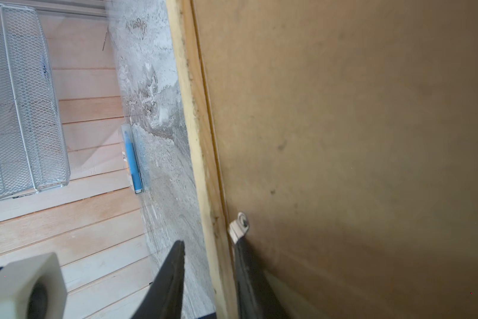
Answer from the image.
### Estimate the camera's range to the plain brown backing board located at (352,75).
Approximately 44 mm.

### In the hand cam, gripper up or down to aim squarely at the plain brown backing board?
Up.

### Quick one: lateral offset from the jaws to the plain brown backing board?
Right: 33 mm.

